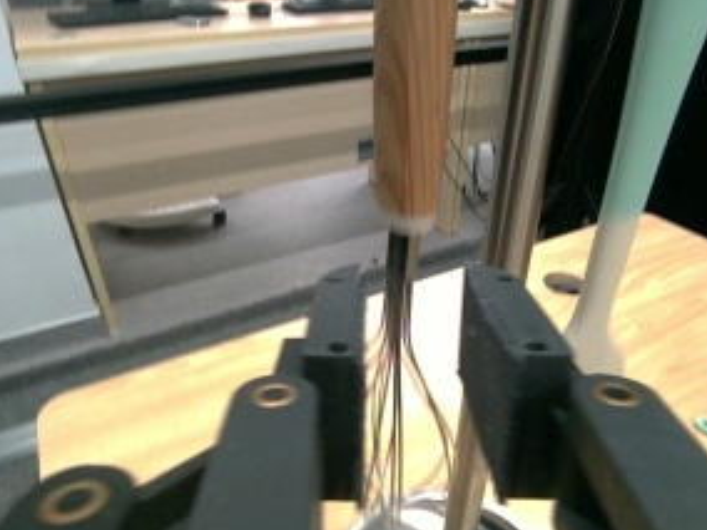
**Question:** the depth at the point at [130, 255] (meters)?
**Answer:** Roughly 1.804 meters.

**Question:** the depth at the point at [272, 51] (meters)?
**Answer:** Roughly 1.328 meters.

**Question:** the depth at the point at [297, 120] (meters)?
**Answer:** Roughly 1.480 meters.

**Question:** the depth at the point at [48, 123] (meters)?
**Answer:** Roughly 1.188 meters.

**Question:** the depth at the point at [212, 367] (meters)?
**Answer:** Roughly 0.504 meters.

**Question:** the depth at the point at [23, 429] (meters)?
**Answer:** Roughly 1.169 meters.

